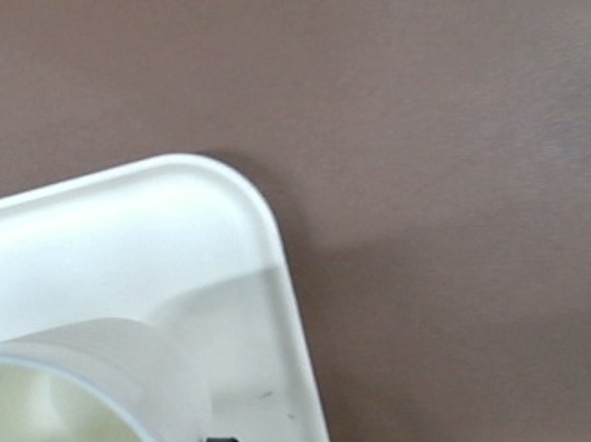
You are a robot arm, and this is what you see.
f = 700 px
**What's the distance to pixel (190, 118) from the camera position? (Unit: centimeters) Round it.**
23 cm

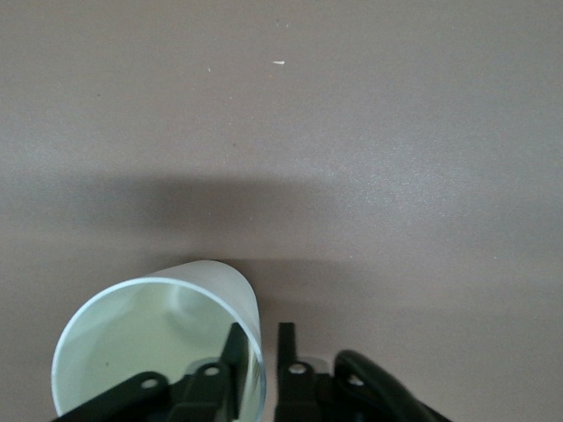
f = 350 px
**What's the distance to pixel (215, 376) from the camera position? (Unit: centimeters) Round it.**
11 cm

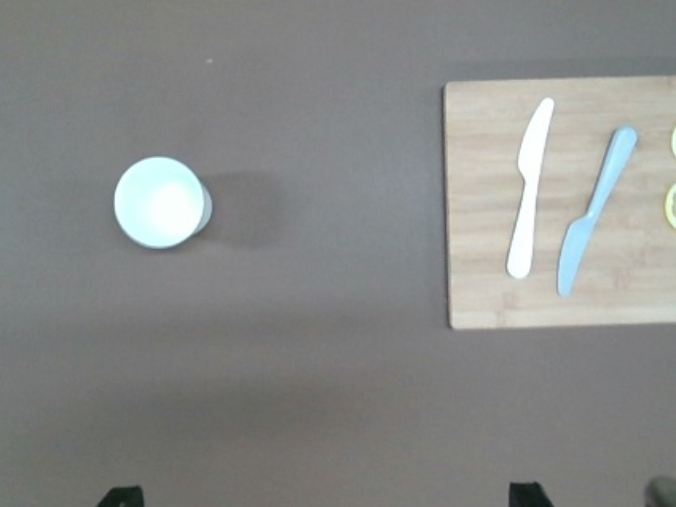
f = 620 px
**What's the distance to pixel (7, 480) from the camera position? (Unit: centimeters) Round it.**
63 cm

